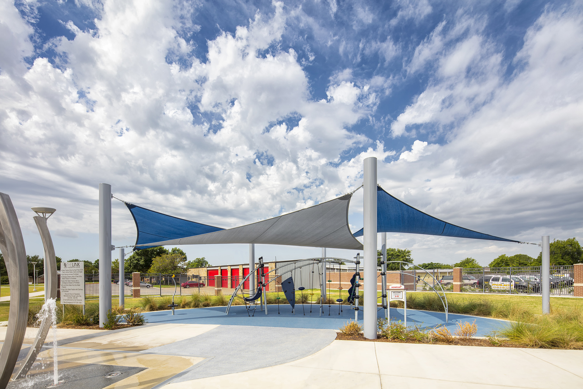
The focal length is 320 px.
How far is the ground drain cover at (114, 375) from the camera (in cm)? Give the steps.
Edge pixels: (104, 376), (122, 372)
Actual size: about 26.1 cm
Apparent size = sqrt((122 - 104)^2 + (376 - 372)^2) = 18 px
Depth = focal length * actual size / apparent size = 320 * 26.1 / 18 = 464.0 cm
